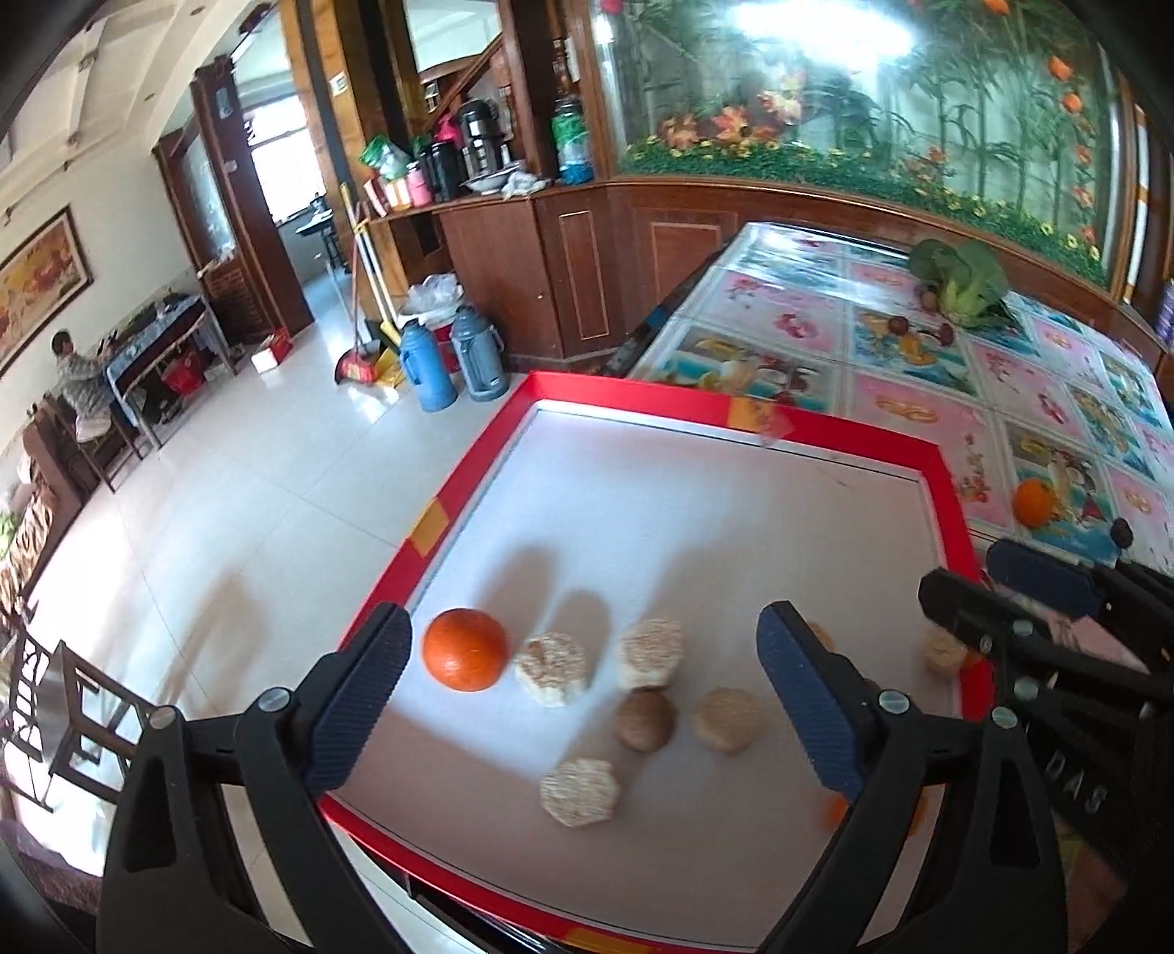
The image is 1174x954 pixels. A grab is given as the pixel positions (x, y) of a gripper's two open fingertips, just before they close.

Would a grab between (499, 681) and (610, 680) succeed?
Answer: No

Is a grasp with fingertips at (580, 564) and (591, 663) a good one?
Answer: No

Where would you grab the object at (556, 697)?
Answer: [[551, 622], [555, 729]]

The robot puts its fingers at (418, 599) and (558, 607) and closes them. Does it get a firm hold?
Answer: No

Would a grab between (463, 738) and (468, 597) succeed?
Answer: Yes

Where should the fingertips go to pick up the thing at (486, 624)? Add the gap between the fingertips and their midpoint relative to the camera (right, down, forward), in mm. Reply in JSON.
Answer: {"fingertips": [[403, 655], [553, 666]], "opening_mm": 64, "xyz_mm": [-43, 71, 166]}

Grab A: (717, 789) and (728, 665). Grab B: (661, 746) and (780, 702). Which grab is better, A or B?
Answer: A

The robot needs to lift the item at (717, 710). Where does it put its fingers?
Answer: [[722, 666], [723, 787]]

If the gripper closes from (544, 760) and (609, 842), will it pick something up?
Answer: Yes

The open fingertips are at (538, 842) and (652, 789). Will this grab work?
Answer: Yes

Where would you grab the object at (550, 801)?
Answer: [[558, 743], [601, 850]]

